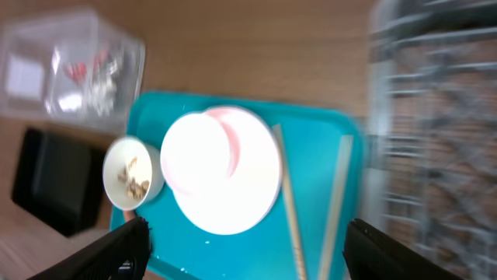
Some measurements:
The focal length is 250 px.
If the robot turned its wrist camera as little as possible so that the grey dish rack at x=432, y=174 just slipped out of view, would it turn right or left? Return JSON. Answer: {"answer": "left"}
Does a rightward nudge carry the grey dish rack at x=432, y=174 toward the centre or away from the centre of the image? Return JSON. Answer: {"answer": "away from the centre"}
